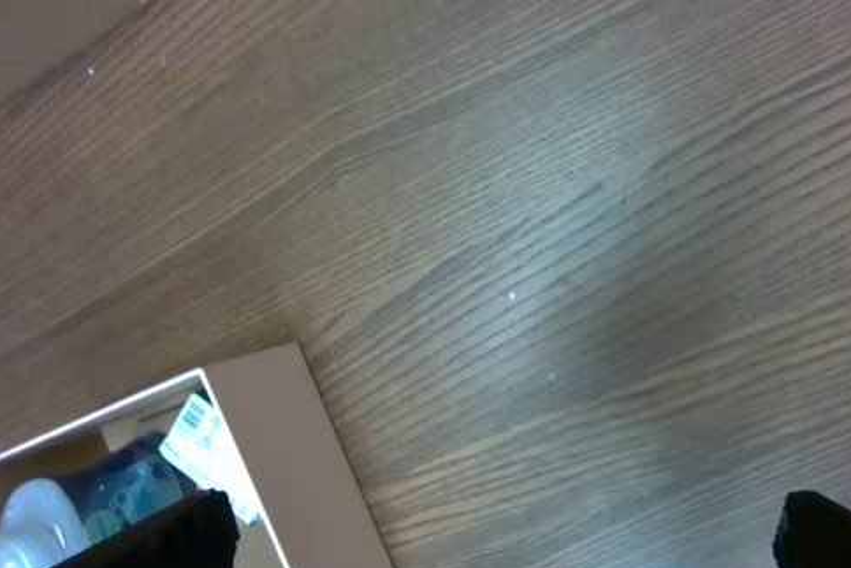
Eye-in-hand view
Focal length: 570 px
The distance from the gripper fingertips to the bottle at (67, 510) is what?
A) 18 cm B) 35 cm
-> B)
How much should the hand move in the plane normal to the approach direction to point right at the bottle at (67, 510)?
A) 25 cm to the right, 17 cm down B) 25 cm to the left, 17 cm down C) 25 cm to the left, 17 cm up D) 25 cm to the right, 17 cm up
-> B)
